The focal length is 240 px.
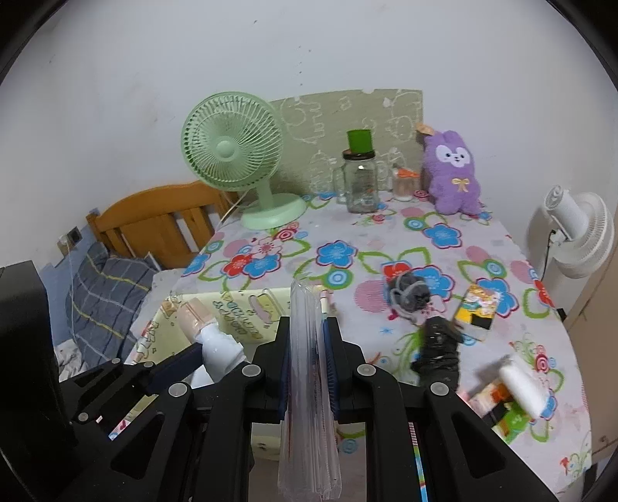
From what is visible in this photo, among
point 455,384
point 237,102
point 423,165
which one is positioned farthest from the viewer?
point 423,165

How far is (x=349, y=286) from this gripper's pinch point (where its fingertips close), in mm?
238

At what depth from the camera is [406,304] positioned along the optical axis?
28.7 centimetres

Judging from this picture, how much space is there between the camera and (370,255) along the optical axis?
1.336 ft

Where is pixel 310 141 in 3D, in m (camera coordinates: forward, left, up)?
(0.575, -0.010, 0.328)

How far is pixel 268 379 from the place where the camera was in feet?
0.245

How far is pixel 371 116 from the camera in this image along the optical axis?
0.500m

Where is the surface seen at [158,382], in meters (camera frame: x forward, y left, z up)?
(0.114, 0.092, -0.073)

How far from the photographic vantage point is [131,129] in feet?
1.893

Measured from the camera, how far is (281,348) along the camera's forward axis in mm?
92

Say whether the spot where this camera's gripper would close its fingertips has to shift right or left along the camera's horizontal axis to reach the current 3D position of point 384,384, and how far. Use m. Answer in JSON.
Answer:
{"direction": "right", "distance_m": 0.024}

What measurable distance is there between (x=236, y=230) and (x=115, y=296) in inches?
24.77

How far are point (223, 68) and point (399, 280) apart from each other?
2.207ft

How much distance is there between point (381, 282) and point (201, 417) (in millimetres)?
326

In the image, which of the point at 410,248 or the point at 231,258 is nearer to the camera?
the point at 410,248

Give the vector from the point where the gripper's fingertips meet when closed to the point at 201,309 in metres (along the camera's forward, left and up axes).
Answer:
(0.048, 0.087, 0.001)

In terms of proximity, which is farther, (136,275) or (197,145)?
(136,275)

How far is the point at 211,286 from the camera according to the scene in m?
0.417

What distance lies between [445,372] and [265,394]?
0.212 m

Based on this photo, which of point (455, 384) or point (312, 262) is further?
point (312, 262)

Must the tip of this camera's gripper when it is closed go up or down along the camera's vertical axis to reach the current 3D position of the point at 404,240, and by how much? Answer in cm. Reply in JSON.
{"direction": "up", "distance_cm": 8.2}

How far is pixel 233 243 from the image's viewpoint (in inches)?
20.61

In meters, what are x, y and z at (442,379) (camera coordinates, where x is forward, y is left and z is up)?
(0.190, -0.136, -0.114)

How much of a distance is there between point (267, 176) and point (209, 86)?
0.373 metres

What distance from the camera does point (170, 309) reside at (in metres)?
0.250

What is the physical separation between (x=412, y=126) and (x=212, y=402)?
0.659 m

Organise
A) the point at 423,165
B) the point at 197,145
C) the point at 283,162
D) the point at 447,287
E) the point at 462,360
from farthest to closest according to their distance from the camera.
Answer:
the point at 283,162
the point at 423,165
the point at 197,145
the point at 447,287
the point at 462,360
